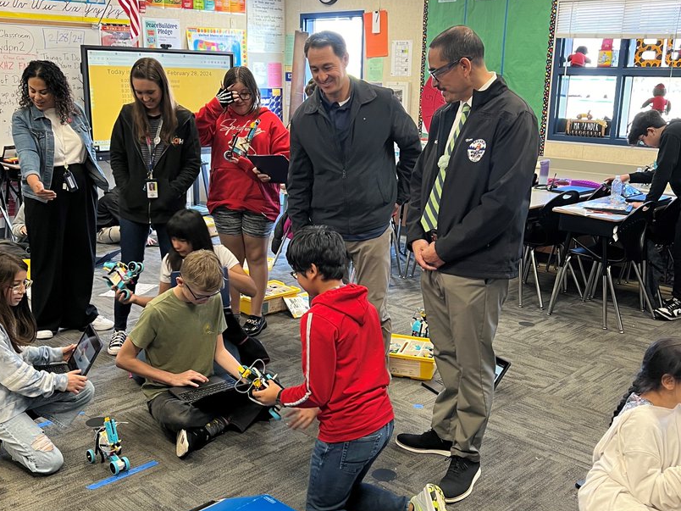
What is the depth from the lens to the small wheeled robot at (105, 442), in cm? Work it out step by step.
Edges: (112, 417), (112, 474)
True size across the line of sight ≈ 21.9 cm
Size in pixels = 474 - 417 = 57 px
Focal length ≈ 730 px
Distance = focal length × true size / size in pixels = 730 × 21.9 / 57 = 280.5 cm
